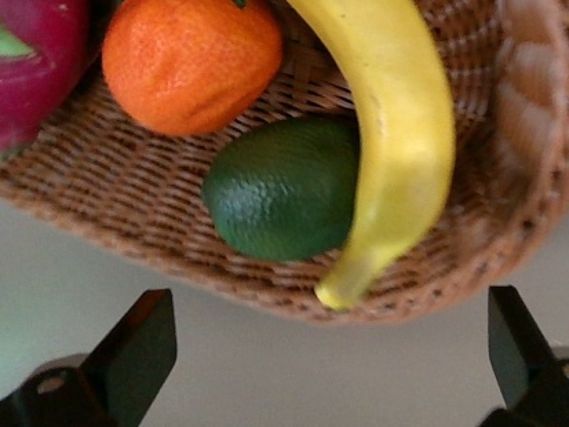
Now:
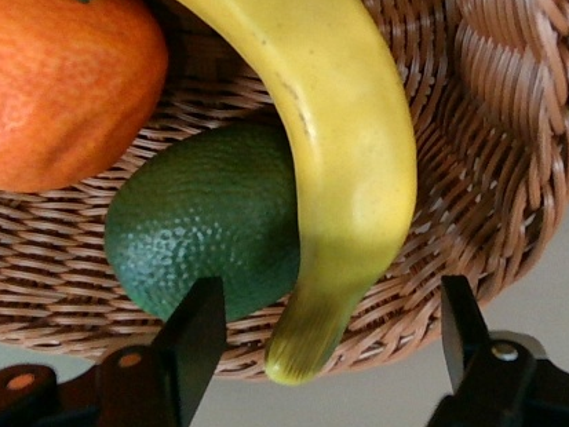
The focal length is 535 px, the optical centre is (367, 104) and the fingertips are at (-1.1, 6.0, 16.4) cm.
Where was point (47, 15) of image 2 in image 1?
[220, 14]
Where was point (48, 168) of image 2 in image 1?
[188, 118]
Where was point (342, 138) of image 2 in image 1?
[404, 142]
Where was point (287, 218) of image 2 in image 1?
[347, 193]
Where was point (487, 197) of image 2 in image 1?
[497, 209]
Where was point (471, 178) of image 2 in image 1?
[487, 194]
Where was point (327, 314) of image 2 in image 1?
[364, 270]
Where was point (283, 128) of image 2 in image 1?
[357, 127]
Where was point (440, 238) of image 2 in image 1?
[453, 234]
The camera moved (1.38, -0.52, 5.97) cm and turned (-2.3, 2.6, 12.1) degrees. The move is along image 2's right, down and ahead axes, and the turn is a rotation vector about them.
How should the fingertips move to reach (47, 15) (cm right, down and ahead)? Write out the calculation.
Same point in image 1: (220, 14)
Lens distortion: small
With the camera's turn undone = (220, 14) rotated by (2.3, -2.6, -12.1) degrees = (174, 27)
Disparity in x = 174 - 47 = 127 px
Pixels from centre = 174 - 367 = -193 px
Depth = (focal length * move right - pixels from centre * move ahead) / disparity = (535 * 1.38 - (-193) * 5.97) / 127 = (738.3 - (-1152.21)) / 127 = 1890.51 / 127 = 14.9 cm
Right of the camera = (x - centre x) * depth / focal length = (47 - 367) * 14.9 / 535 = -8.9 cm
Down from the camera = (y - centre y) * depth / focal length = (15 - 104) * 14.9 / 535 = -2.5 cm
From the fingertips = (right, down, depth) - fingertips = (-8.9, -2.5, 14.9) - (-1.1, 6.0, 16.4) = (-7.8, -8.5, -1.5) cm
Between the fingers? no
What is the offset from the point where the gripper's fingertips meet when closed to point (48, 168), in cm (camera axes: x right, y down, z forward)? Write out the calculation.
Same point in image 1: (188, 118)
Lens distortion: small
With the camera's turn undone = (188, 118) rotated by (2.3, -2.6, -12.1) degrees = (166, 137)
Disparity in x = 166 - 48 = 118 px
Pixels from centre = 166 - 367 = -201 px
Depth = (focal length * move right - pixels from centre * move ahead) / disparity = (535 * 1.38 - (-201) * 5.97) / 118 = (738.3 - (-1199.97)) / 118 = 1938.27 / 118 = 16.4 cm
Right of the camera = (x - centre x) * depth / focal length = (48 - 367) * 16.4 / 535 = -9.8 cm
Down from the camera = (y - centre y) * depth / focal length = (168 - 104) * 16.4 / 535 = 2.0 cm
From the fingertips = (right, down, depth) - fingertips = (-9.8, 2.0, 16.4) - (-1.1, 6.0, 16.4) = (-8.7, -4.0, 0.0) cm
Between the fingers? no
